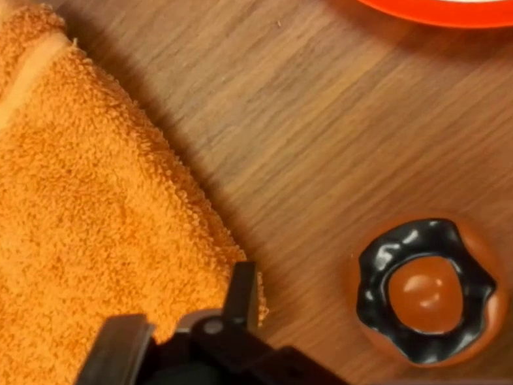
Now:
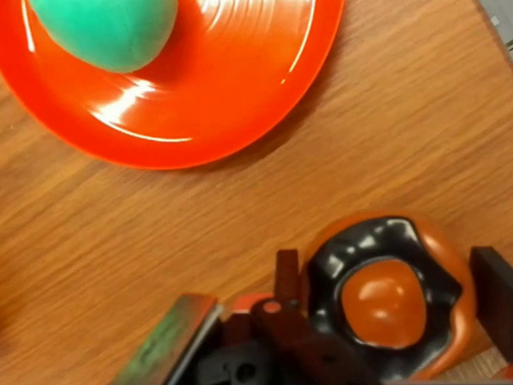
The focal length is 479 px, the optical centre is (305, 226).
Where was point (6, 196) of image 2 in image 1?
[276, 117]
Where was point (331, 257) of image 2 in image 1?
moved
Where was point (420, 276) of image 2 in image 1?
moved
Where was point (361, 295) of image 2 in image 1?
moved
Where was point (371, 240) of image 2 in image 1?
moved
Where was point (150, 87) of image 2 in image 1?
out of view
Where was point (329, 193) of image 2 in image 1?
out of view
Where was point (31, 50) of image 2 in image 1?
out of view
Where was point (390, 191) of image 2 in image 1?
out of view
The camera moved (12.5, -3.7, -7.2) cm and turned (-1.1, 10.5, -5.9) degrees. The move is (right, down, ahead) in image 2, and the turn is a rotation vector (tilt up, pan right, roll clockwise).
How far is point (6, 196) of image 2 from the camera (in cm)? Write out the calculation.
Same point in image 1: (276, 117)
Lens distortion: small
With the camera's turn undone = (276, 117) rotated by (1.1, -10.5, 5.9) degrees = (198, 97)
Shift in x = 198 - 6 = 192 px
Pixels from centre = 198 - 305 = -107 px
Depth = (focal length * move right - pixels from centre * move ahead) / shift = (479 * 12.5 - (-107) * (-7.2)) / 192 = (5987.5 - 770.4) / 192 = 5217.1 / 192 = 27.2 cm
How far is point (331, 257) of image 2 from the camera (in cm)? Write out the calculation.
Same point in image 1: it moved, so can't triangulate
Depth ≈ 15.9 cm
